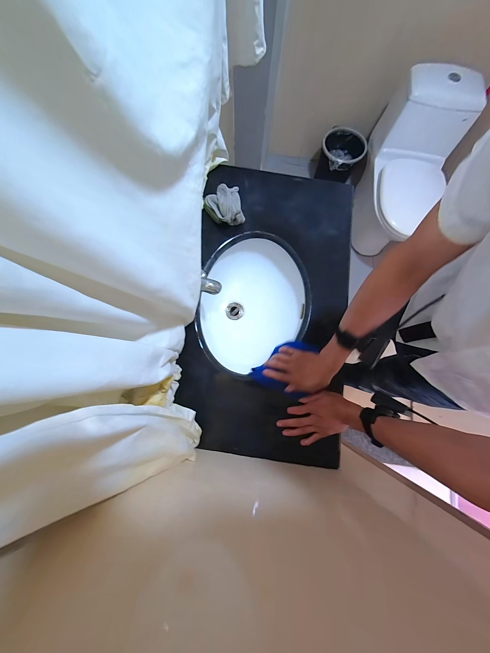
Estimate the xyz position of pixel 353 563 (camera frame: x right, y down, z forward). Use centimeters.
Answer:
(20.7, 45.4, 41.3)

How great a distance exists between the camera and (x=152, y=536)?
0.409m

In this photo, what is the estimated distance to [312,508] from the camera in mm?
512

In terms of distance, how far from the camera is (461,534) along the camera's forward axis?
0.452 metres

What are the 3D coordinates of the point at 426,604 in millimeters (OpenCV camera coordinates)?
(304, 467, 363)

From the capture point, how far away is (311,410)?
1.682 feet

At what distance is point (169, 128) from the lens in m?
0.249

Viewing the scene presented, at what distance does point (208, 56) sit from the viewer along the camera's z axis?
0.264 m

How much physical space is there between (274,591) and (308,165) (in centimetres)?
233.1

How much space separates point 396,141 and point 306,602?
1767 mm

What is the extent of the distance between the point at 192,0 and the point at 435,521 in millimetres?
947

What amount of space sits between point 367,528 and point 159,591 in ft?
1.401

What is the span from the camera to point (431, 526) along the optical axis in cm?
47.1

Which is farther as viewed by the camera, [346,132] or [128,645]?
[346,132]

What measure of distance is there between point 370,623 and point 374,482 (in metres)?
0.268

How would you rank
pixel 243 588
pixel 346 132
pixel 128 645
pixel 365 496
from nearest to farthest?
pixel 128 645, pixel 243 588, pixel 365 496, pixel 346 132

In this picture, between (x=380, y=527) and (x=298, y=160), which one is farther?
(x=298, y=160)

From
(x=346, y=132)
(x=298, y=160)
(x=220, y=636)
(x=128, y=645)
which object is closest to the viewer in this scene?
(x=128, y=645)

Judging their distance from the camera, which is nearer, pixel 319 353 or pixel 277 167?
pixel 319 353

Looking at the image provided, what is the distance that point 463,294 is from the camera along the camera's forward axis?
0.882 ft

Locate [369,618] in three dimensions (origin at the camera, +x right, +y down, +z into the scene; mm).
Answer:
(194, 456, 337)

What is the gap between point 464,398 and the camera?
42.4cm

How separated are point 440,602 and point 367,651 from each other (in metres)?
0.177
